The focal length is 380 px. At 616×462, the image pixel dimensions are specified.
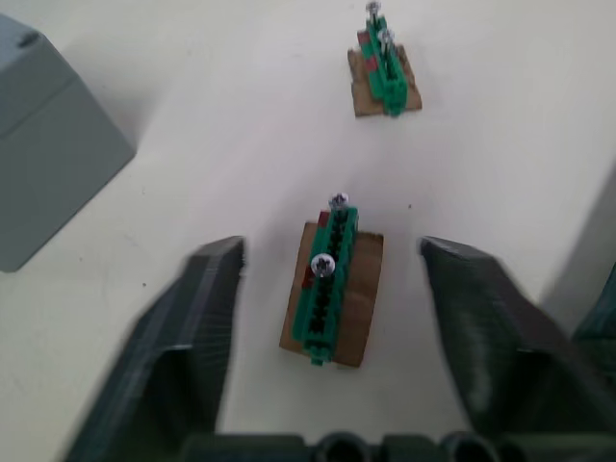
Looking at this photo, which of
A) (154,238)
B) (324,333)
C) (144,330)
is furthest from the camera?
(154,238)

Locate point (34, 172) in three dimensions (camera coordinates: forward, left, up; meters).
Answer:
(0.136, 0.099, 0.020)

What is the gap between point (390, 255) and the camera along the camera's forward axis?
0.12 metres

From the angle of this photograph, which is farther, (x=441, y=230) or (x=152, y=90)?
(x=152, y=90)

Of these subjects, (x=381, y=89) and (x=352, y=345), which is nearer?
(x=352, y=345)

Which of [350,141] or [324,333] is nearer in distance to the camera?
[324,333]

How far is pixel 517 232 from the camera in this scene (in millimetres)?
118

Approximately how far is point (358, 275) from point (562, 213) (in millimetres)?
69

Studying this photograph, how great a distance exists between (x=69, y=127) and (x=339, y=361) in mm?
127

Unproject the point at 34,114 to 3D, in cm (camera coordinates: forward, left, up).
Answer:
(12.8, 9.3, 3.9)

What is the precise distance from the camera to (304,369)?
0.11 m

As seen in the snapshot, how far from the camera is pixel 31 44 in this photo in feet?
0.39

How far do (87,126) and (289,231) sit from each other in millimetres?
89

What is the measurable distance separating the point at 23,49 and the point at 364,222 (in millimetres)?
122

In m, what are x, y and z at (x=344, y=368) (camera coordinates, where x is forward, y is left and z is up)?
(0.106, -0.010, -0.040)

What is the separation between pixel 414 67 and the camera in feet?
0.52

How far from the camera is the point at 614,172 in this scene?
0.405 ft

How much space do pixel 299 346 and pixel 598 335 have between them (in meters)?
0.08

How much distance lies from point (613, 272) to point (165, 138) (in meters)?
0.17

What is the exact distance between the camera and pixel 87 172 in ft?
0.50

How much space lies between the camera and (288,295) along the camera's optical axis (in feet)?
0.39

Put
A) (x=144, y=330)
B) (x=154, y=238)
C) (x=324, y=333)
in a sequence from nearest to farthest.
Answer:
(x=144, y=330) → (x=324, y=333) → (x=154, y=238)

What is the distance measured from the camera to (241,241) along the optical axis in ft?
0.38
